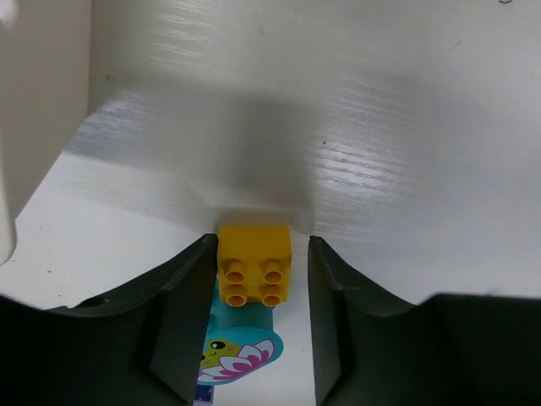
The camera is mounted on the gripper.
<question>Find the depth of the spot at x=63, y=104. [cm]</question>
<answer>9.1cm</answer>
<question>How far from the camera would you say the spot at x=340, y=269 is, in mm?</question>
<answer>101mm</answer>
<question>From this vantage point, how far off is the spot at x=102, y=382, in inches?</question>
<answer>2.4in</answer>
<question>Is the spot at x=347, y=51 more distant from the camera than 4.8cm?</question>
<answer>Yes</answer>
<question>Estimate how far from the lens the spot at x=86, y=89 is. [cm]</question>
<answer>10.8cm</answer>
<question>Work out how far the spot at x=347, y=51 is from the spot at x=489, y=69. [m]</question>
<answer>0.050m</answer>
